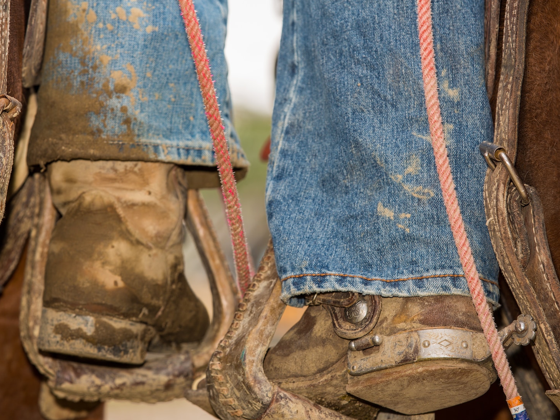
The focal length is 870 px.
* **width of the engraved silver plate:** 2 centimetres
* **the engraved silver plate maximum length:** 9 centimetres
* **the metal buckle @ x=503, y=159 overall length:** 5 centimetres
* **distance camera to the stirrup @ x=295, y=410:** 57 centimetres
